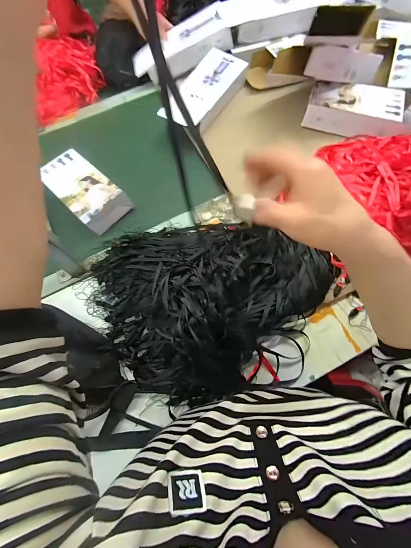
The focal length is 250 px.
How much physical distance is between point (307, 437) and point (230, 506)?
0.322ft

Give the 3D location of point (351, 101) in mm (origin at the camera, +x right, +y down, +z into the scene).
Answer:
(316, -372, 544)

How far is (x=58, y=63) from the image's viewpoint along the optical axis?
677 millimetres

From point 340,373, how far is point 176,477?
727mm

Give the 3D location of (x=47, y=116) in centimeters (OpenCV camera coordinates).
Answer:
(-41.4, -41.4, 66.1)

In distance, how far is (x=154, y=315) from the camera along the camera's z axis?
1.379 feet

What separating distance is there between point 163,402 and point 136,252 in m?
0.262

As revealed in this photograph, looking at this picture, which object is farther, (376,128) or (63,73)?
(63,73)

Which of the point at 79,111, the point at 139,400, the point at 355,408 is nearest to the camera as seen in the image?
the point at 355,408

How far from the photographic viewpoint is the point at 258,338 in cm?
42.0

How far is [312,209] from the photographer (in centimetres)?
19.3

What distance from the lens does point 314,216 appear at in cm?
19.3

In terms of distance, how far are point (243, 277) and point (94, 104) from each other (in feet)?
2.123

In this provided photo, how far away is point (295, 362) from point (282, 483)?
221 millimetres

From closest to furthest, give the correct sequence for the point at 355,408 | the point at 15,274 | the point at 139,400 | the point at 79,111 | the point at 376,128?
the point at 15,274 → the point at 355,408 → the point at 139,400 → the point at 376,128 → the point at 79,111

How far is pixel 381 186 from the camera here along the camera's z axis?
442 millimetres

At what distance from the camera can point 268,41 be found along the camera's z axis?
638 millimetres

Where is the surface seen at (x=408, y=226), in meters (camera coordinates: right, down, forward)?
(0.343, -0.080, 0.426)

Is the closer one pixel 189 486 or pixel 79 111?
pixel 189 486

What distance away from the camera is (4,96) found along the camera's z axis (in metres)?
0.125

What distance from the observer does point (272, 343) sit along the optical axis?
1.383 ft

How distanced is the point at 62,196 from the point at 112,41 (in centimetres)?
51.7
